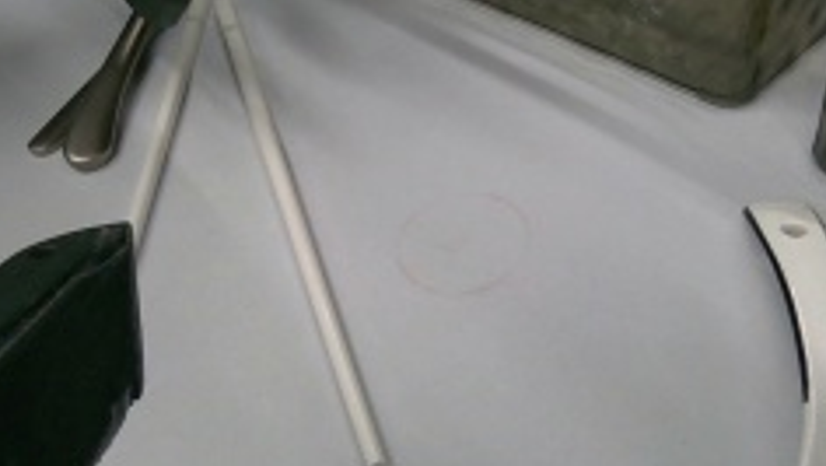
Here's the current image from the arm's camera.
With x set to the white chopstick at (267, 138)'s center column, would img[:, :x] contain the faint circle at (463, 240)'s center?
no
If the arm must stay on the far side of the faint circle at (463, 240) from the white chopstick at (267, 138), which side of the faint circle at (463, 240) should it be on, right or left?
right
